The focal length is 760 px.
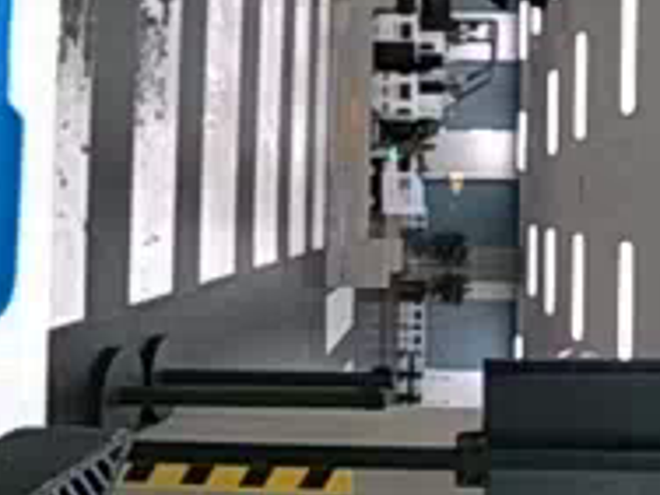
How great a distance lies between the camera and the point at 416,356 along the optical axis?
1210.6cm

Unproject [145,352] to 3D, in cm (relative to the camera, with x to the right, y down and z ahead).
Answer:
(-62.9, 36.1, 278.0)

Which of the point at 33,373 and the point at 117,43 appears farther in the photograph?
the point at 117,43

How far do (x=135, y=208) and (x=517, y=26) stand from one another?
379.35 inches

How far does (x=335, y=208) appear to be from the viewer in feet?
21.889

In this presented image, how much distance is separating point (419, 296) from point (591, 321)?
182.92 inches

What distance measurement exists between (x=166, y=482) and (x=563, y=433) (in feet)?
4.299

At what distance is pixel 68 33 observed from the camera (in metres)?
2.155

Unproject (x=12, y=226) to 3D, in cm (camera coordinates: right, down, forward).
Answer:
(-17.8, -1.3, 45.5)

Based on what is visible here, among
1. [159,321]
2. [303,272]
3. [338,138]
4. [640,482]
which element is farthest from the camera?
[338,138]

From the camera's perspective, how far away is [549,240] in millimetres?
9923

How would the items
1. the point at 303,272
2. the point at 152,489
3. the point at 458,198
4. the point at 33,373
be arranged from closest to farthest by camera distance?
the point at 33,373, the point at 152,489, the point at 303,272, the point at 458,198

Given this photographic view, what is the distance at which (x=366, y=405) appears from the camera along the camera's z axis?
8.081 ft

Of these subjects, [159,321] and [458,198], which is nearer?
[159,321]

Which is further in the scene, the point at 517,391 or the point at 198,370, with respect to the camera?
the point at 198,370

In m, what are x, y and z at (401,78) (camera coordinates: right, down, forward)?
(0.859, -1.994, 8.819)

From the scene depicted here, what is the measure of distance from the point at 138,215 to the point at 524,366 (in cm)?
148.8

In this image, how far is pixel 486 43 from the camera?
11.050m

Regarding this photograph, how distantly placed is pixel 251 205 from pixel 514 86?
837.0 centimetres

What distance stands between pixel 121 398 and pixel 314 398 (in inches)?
23.91

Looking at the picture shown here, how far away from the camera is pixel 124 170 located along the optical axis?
8.379ft

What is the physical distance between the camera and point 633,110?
5997 millimetres

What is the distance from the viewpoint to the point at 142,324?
273.5cm
